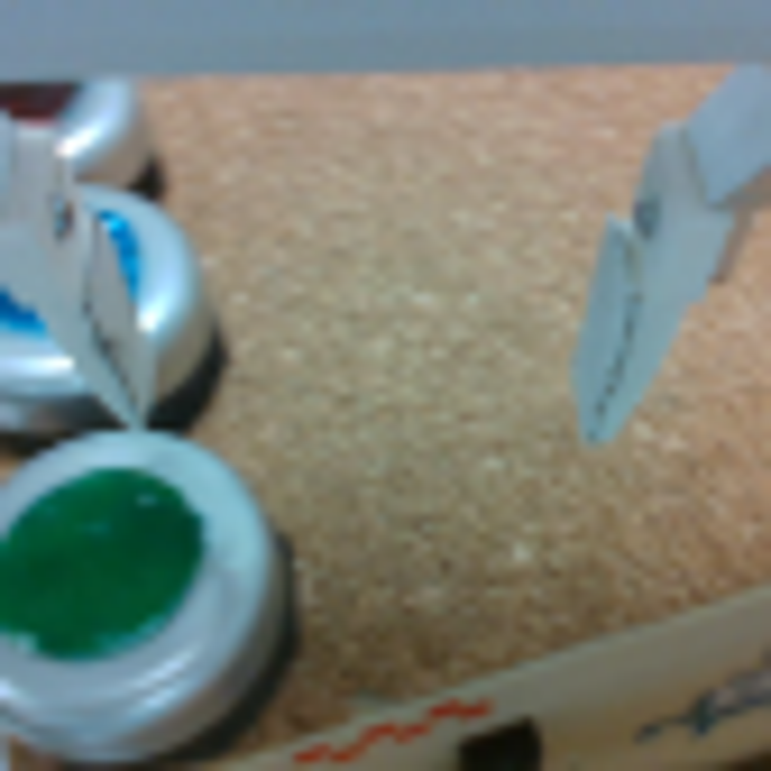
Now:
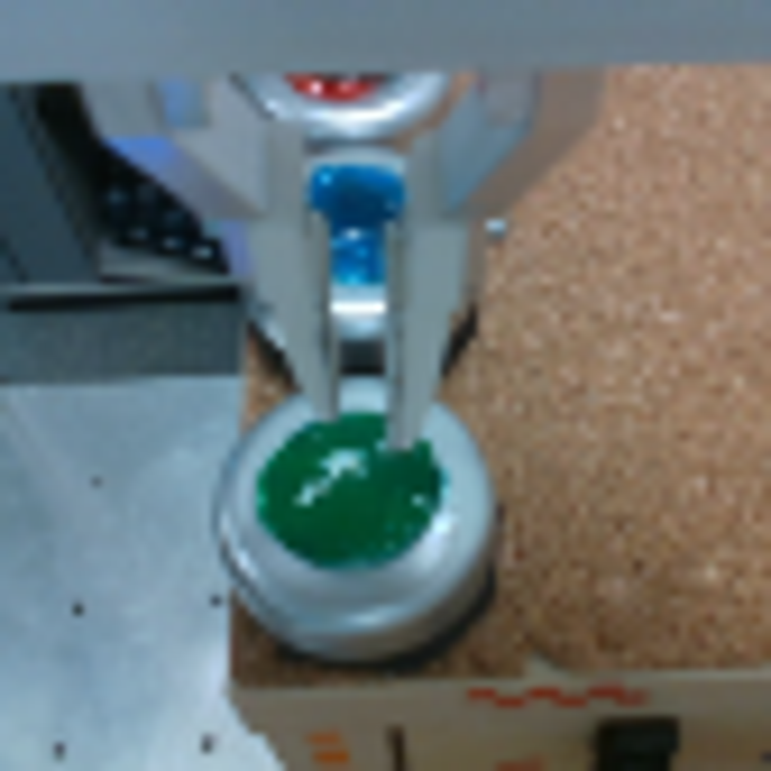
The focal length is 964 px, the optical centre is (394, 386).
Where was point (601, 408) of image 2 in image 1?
[376, 410]
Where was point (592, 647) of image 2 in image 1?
[417, 668]
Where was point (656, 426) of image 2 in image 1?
[437, 415]
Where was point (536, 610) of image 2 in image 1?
[349, 644]
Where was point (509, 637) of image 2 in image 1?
[325, 682]
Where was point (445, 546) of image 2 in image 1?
[222, 598]
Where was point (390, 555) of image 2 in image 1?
[158, 626]
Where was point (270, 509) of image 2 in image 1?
[1, 610]
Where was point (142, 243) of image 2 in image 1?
out of view
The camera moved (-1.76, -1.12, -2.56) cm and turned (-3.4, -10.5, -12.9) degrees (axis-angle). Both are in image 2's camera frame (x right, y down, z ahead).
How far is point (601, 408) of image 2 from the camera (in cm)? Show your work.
Same point in image 1: (376, 410)
Lens distortion: small
With the camera's turn undone = (376, 410) rotated by (3.4, 10.5, 12.9) degrees = (554, 368)
Parallax in x = 554 - 601 = -47 px
Pixels from centre = 554 - 394 = 160 px
Depth = (focal length * move right - pixels from centre * move ahead) / parallax = (964 * (-1.76) - 160 * (-2.56)) / (-47) = (-1696.64 - (-409.6)) / (-47) = -1287.04 / (-47) = 27.4 cm
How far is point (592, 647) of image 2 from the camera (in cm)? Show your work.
Same point in image 1: (417, 668)
Lens distortion: small
With the camera's turn undone = (417, 668) rotated by (3.4, 10.5, 12.9) degrees = (535, 629)
Parallax in x = 535 - 592 = -57 px
Pixels from centre = 535 - 394 = 141 px
Depth = (focal length * move right - pixels from centre * move ahead) / parallax = (964 * (-1.76) - 141 * (-2.56)) / (-57) = (-1696.64 - (-360.96)) / (-57) = -1335.68 / (-57) = 23.4 cm
